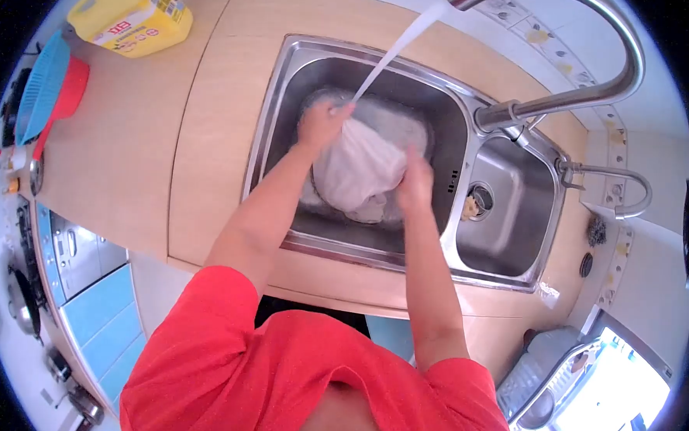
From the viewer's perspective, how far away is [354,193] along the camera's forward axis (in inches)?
18.89

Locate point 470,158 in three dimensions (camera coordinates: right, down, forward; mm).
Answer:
(241, -112, 401)

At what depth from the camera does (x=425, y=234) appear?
0.356 m

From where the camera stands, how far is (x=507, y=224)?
56.0 centimetres

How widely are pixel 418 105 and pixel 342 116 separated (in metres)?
0.219

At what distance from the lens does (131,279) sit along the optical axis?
3.867 feet

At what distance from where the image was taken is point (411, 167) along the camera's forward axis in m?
0.390

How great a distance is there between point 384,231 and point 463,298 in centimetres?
24.8

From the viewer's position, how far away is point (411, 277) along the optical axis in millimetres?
354

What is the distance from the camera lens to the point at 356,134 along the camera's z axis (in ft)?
1.391

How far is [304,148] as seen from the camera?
0.380 m

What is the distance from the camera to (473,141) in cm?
39.5

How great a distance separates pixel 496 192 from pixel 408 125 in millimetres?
311

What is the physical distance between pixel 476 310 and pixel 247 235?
19.55 inches

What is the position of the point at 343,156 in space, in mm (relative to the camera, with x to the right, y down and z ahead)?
(-2, -117, 464)

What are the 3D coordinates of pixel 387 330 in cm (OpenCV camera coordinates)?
(18.4, 48.4, 90.7)
